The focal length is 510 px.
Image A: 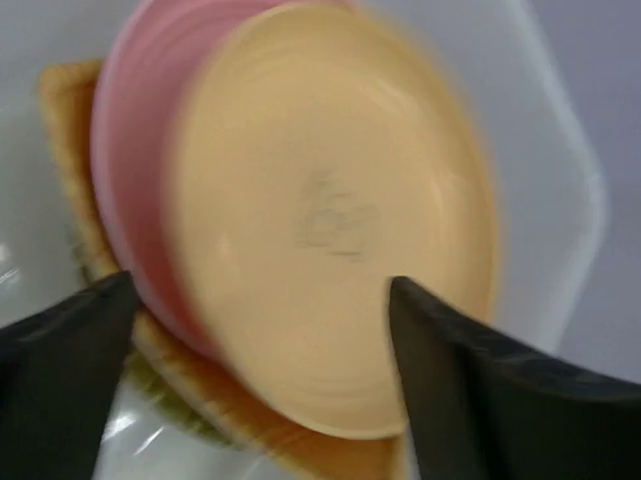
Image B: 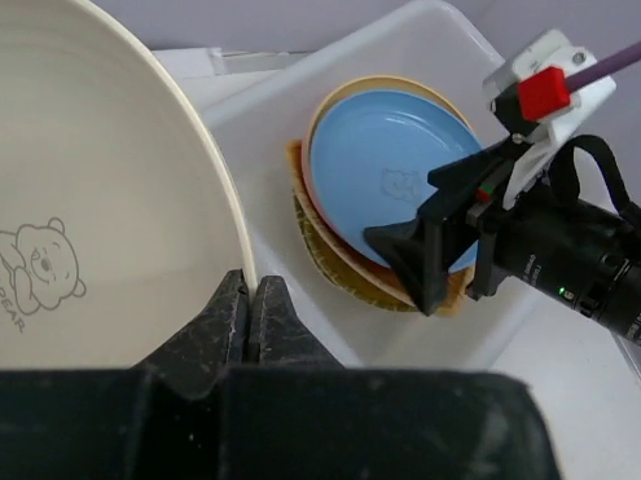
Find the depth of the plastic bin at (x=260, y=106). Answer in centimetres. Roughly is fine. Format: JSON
{"result_cm": 44}
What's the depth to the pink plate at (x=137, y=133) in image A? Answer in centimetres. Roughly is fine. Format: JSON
{"result_cm": 19}
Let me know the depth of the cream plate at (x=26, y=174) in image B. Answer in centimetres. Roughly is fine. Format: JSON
{"result_cm": 16}
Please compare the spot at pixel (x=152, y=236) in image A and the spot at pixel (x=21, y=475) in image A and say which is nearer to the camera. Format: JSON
{"result": "spot at pixel (x=21, y=475) in image A"}
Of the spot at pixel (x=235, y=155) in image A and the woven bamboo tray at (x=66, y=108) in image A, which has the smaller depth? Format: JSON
{"result": "woven bamboo tray at (x=66, y=108) in image A"}
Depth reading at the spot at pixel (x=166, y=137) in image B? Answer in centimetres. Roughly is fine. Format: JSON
{"result_cm": 14}
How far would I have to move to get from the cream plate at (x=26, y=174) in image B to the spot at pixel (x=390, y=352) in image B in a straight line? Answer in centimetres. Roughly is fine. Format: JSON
{"result_cm": 43}
